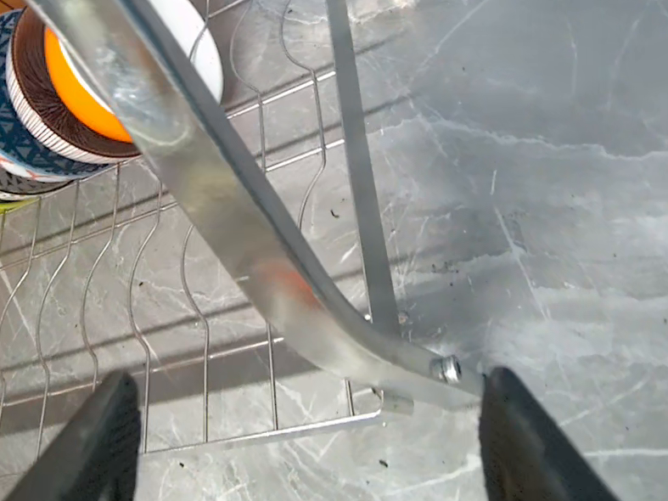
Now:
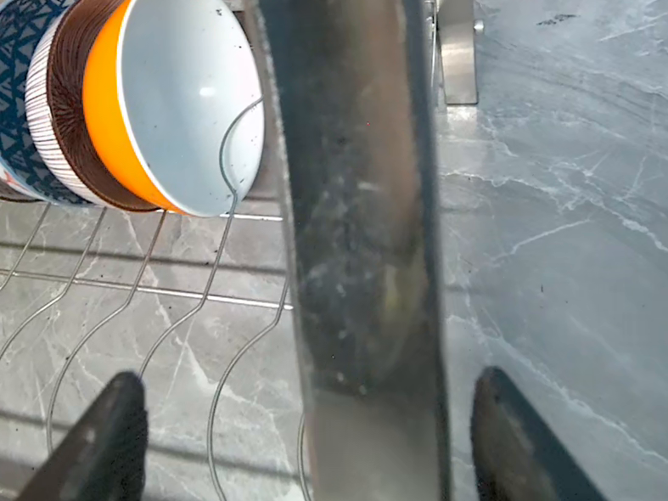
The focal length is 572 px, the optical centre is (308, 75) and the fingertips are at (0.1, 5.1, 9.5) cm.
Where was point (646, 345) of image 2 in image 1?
[546, 72]
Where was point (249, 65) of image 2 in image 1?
[185, 4]
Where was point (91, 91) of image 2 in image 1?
[60, 83]
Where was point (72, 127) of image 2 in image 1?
[66, 118]
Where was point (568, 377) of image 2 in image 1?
[495, 123]
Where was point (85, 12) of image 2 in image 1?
[28, 23]
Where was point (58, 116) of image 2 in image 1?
[49, 114]
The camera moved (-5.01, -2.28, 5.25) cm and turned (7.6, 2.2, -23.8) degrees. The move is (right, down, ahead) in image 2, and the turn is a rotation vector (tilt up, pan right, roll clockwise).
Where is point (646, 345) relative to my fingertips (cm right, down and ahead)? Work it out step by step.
Match in image 1: (546, 72)
Lens distortion: small
Corrected for the turn = (546, 72) rotated by (-7.6, -2.2, 23.8) degrees = (491, 238)
Disparity in x = 491 − 646 = -155 px
Pixels from centre = 491 − 308 = 183 px
Depth = (focal length × move right − pixels from centre × move ahead) / disparity = (572 × (-5.01) − 183 × 5.25) / (-155) = (-2865.72 − 960.75) / (-155) = -3826.47 / (-155) = 24.7 cm
Right of the camera ≈ 14.6 cm
Down from the camera ≈ 10.9 cm
Offset = (right, down, depth) − fingertips = (14.6, 10.9, 24.7) − (0.1, 5.1, 9.5) = (14.5, 5.8, 15.2) cm
Between the fingers? no
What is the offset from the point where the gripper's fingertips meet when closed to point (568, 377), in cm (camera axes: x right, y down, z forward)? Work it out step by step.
Match in image 1: (495, 123)
Lens distortion: small
Corrected for the turn = (495, 123) rotated by (-7.6, -2.2, 23.8) degrees = (425, 267)
Disparity in x = 425 − 568 = -143 px
Pixels from centre = 425 − 308 = 117 px
Depth = (focal length × move right − pixels from centre × move ahead) / disparity = (572 × (-5.01) − 117 × 5.25) / (-143) = (-2865.72 − 614.25) / (-143) = -3479.97 / (-143) = 24.3 cm
Right of the camera ≈ 11.1 cm
Down from the camera ≈ 12.0 cm
Offset = (right, down, depth) − fingertips = (11.1, 12.0, 24.3) − (0.1, 5.1, 9.5) = (11.0, 6.9, 14.8) cm
Between the fingers? no
